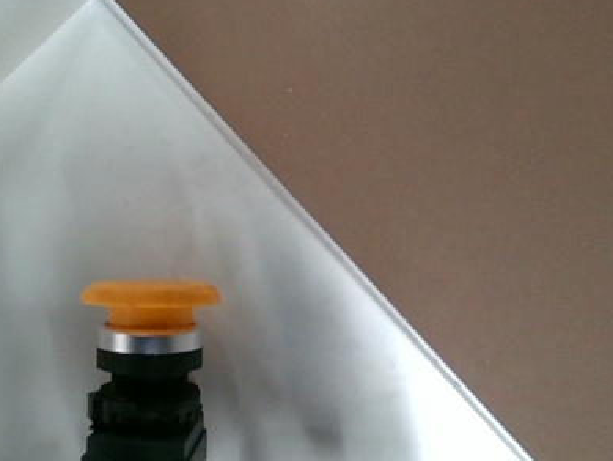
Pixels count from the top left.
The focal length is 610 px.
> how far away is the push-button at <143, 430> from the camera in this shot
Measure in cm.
about 15.7 cm
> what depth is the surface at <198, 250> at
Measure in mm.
about 194 mm
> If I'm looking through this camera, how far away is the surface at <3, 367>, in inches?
about 7.5 in
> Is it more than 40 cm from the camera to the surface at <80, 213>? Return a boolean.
false
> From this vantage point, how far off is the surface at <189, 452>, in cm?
about 15.9 cm
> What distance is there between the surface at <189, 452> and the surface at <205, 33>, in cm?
about 33.0 cm
